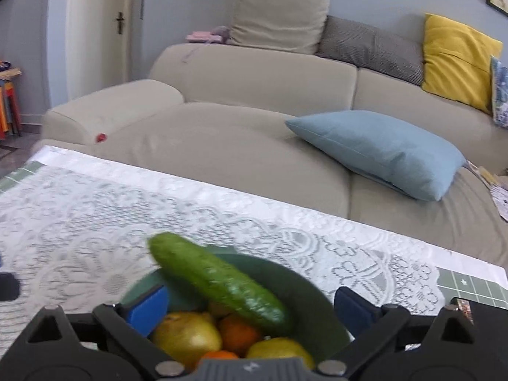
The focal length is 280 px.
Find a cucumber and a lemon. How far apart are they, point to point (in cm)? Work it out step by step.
Cucumber: pixel (219, 281), depth ≈ 22.8 cm
Lemon: pixel (275, 348), depth ≈ 21.6 cm
Difference in the image plane ≈ 7.3 cm
Depth difference = 22.8 - 21.6 = 1.2 cm
Distance = √(difference in the image plane² + depth difference²) = √(7.3² + 1.2²) = 7.4 cm
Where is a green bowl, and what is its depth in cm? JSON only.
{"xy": [320, 333], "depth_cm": 23.2}
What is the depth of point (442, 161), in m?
0.548
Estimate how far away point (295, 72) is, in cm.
104.8
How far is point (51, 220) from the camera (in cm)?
39.9
